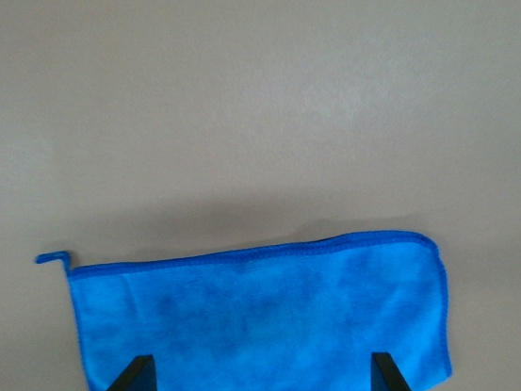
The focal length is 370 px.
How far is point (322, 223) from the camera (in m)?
0.27
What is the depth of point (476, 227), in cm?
26.1
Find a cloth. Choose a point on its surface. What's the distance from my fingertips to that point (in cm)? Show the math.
Where the fingertips would meet: at (263, 360), depth ~ 16.4 cm
Cloth: at (265, 333), depth ~ 27.1 cm
Forward = object depth - fingertip depth = 27.1 - 16.4 = 10.7 cm
Right of the fingertips ~ -0.6 cm
Down from the fingertips ~ 1.9 cm
Distance = sqrt(forward**2 + right**2 + down**2) = sqrt(10.7**2 + (-0.6)**2 + 1.9**2) = 10.9 cm
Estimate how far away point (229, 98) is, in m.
0.25
